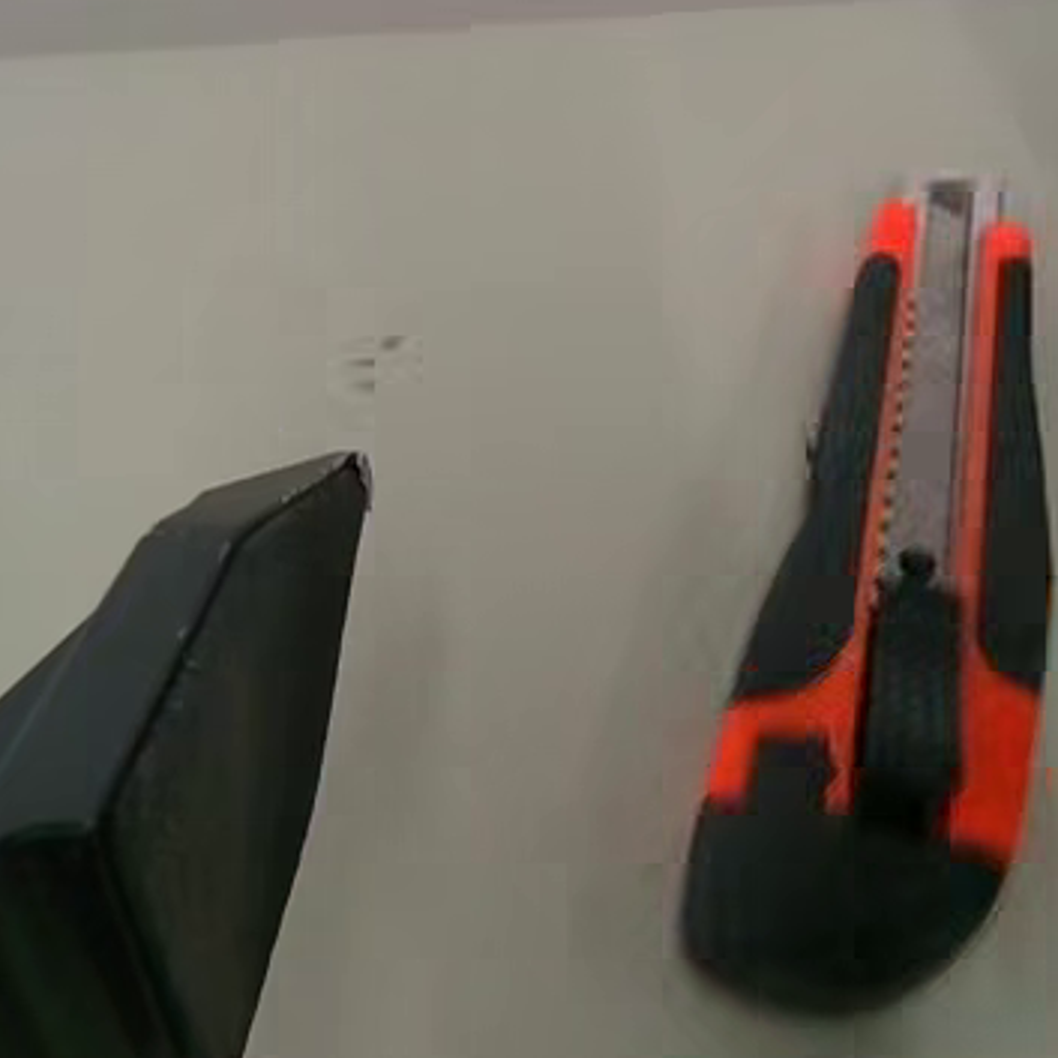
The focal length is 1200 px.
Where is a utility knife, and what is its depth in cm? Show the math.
Location: (888, 615)
Opposite edges: (778, 567), (1048, 635)
Size in pixels = sqrt((1048 - 778)**2 + (635 - 567)**2) = 278 px
True size ~ 3.6 cm
Depth = focal length * true size / size in pixels = 1200 * 3.6 / 278 = 15.5 cm
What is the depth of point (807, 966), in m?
0.131
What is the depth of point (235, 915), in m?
0.072
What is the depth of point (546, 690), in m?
0.153
